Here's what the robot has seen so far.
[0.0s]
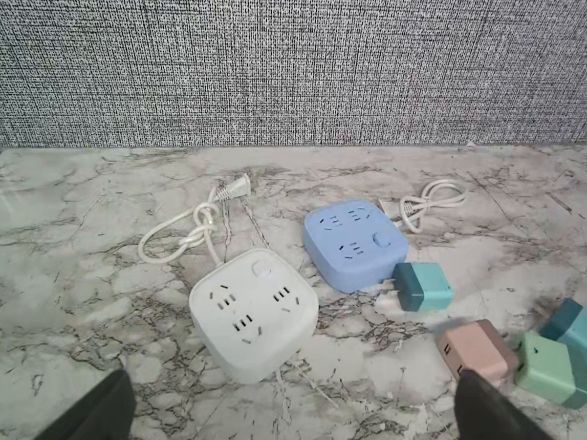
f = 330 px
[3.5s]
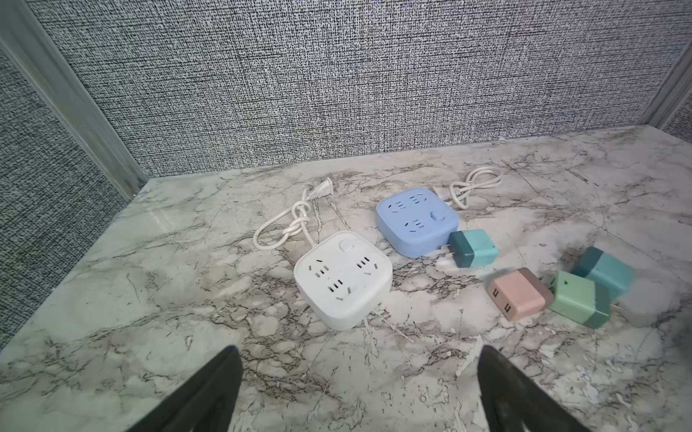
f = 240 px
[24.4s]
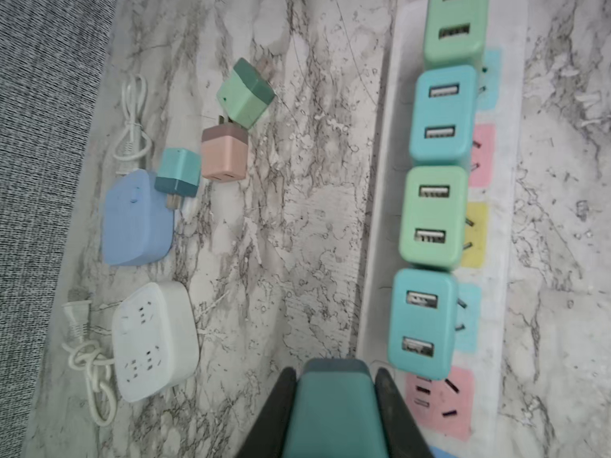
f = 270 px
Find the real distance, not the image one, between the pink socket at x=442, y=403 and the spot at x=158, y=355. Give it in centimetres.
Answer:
25.1
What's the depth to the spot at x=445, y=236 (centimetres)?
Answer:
10.5
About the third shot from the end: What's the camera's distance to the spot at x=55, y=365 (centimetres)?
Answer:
27.8
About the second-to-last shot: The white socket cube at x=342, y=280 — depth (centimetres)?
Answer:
27.1
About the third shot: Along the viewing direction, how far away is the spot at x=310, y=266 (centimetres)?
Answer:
22.6
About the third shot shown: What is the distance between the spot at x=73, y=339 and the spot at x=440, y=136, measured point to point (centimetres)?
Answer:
53.6
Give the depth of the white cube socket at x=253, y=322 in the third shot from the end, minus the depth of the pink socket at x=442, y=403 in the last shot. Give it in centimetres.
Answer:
14.4
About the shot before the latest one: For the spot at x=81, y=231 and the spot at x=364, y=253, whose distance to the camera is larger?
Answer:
spot at x=81, y=231
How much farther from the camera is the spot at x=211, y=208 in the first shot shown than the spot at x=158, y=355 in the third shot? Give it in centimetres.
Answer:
11.7
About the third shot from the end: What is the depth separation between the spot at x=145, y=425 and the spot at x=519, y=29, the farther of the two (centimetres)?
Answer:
25.3
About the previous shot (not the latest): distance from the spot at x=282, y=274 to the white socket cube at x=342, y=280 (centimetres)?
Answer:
9.4
